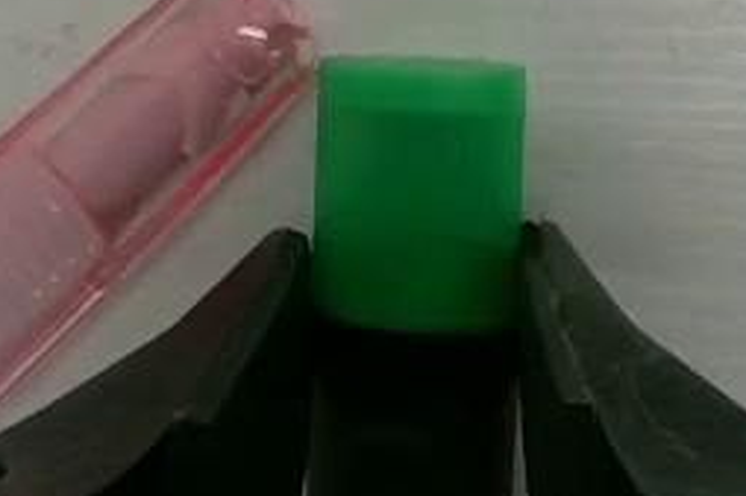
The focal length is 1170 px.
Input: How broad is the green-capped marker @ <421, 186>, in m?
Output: 0.024 m
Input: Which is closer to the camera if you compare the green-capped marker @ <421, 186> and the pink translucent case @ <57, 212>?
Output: the green-capped marker
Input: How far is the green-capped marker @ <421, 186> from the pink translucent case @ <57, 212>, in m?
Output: 0.057 m
